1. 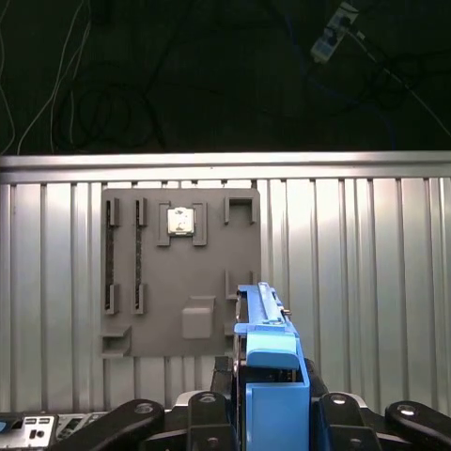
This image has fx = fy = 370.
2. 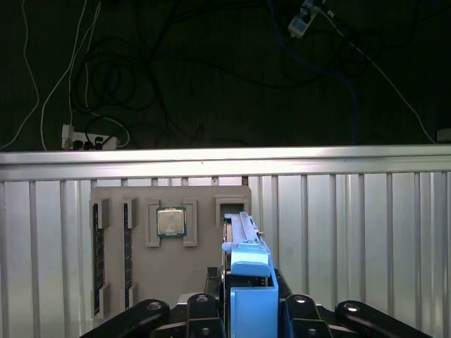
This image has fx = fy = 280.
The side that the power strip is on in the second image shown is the left.
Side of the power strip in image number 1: right.
